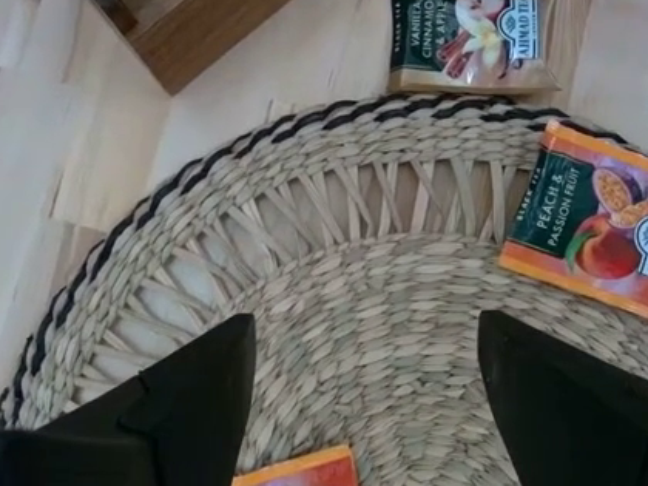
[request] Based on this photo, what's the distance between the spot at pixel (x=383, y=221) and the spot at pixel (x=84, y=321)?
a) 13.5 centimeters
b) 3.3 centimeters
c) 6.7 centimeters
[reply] a
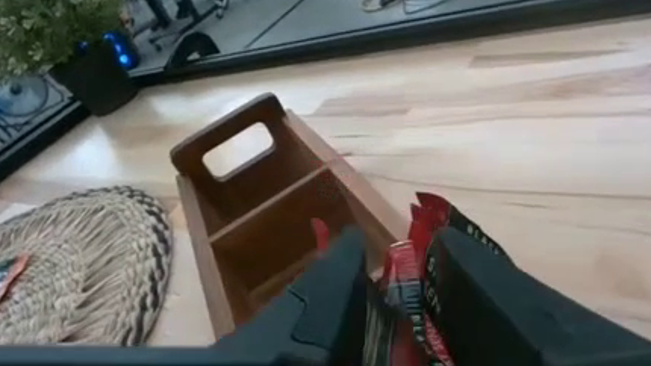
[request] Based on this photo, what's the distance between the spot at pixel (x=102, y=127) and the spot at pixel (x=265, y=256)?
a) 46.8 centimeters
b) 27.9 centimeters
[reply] a
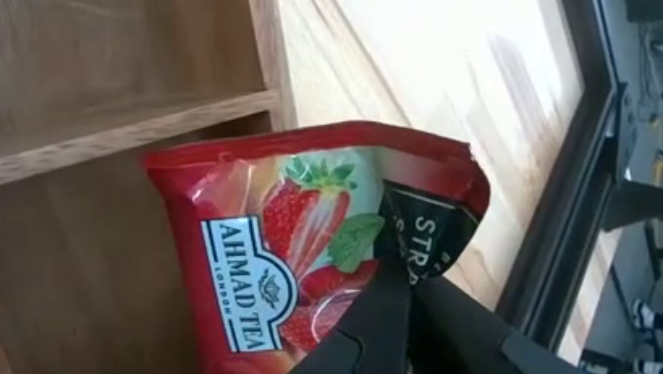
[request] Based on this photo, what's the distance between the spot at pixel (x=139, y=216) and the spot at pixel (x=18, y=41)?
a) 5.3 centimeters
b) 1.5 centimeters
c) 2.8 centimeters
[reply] a
